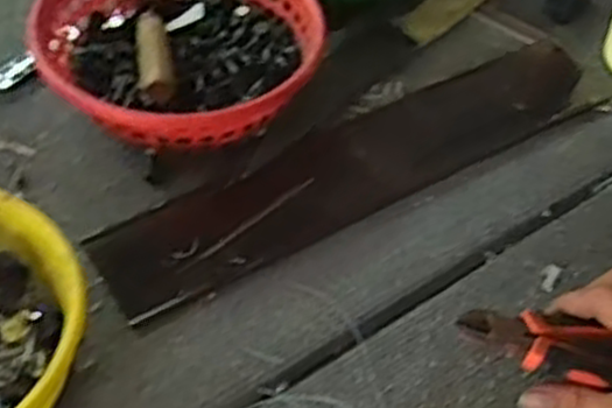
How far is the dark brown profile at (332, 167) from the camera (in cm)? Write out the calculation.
Edge pixels: (107, 286), (577, 67)
True size ≈ 36.0 cm
Size in the image = √((577 − 107)² + (286 − 67)²) = 519 px
Focal length ≈ 900 px
Depth = focal length × true size ÷ size in the image = 900 × 36.0 ÷ 519 = 62.4 cm
